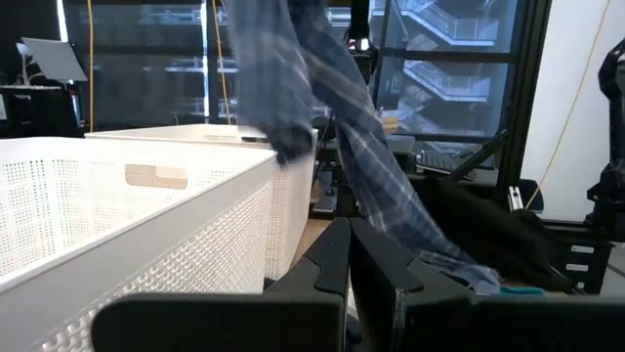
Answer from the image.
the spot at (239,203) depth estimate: 9.4 inches
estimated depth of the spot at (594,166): 110.4 inches
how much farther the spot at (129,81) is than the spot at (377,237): 123.5 inches
